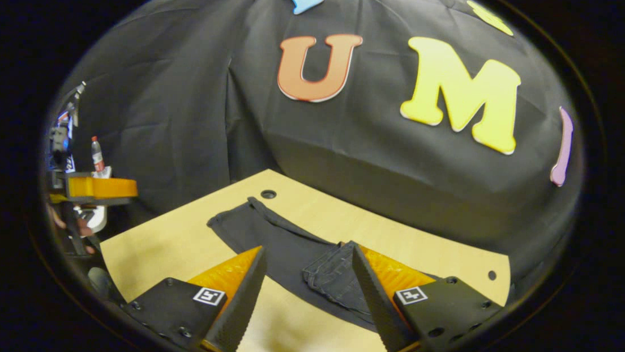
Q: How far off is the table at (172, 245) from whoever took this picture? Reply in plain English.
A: It's roughly 315 millimetres from the lens.
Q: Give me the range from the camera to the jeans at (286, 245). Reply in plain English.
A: Around 399 millimetres.
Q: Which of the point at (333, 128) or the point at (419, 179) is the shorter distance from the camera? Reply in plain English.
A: The point at (419, 179) is closer to the camera.
